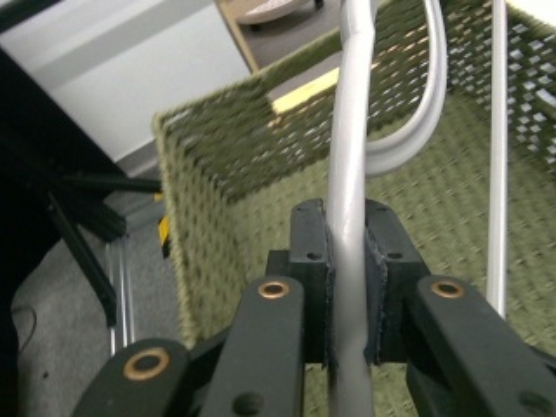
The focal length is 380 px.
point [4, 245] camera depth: 117 centimetres.
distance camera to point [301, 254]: 8 centimetres.
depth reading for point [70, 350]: 115 centimetres.
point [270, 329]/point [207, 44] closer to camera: Point [270, 329].
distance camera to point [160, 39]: 125 centimetres.
